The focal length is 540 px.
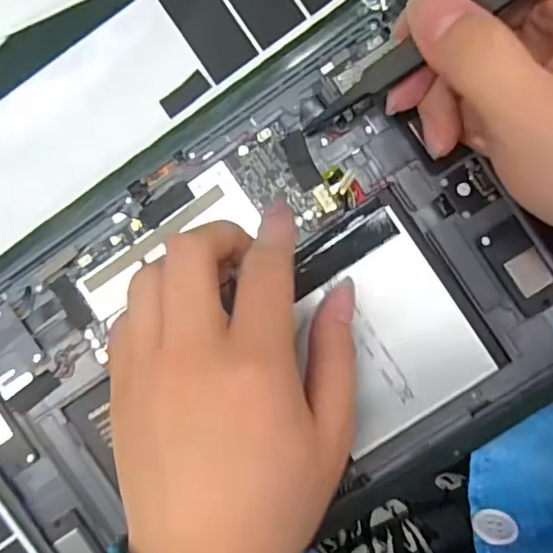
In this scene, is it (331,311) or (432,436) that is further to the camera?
(432,436)

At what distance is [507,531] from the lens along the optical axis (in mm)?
262

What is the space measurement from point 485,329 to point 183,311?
133 millimetres

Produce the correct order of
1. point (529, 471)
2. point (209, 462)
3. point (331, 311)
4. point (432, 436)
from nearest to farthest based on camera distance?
point (209, 462) < point (331, 311) < point (432, 436) < point (529, 471)

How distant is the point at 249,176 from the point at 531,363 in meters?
0.144

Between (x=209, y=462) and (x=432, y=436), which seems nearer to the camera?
(x=209, y=462)

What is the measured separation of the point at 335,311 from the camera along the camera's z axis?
8.02 inches

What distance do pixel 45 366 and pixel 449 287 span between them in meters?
0.181

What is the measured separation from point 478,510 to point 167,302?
0.199 meters

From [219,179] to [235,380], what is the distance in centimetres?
10.1

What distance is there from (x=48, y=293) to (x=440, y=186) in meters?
0.177

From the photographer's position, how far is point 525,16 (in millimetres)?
196

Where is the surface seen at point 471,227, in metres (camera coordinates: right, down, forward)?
(0.081, -0.020, 0.236)

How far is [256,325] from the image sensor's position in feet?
0.580

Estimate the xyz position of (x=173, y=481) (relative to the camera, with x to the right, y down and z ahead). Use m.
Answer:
(-0.034, 0.067, 0.172)

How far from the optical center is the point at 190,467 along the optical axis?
6.70 inches

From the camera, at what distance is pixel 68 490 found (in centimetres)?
23.8

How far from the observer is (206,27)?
26.1cm

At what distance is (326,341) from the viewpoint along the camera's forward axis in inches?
7.88

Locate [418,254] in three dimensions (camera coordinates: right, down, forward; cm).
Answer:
(6.0, -0.9, 23.6)

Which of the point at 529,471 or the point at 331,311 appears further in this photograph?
the point at 529,471

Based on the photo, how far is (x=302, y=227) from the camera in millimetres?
237

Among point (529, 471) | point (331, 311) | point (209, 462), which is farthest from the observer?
point (529, 471)
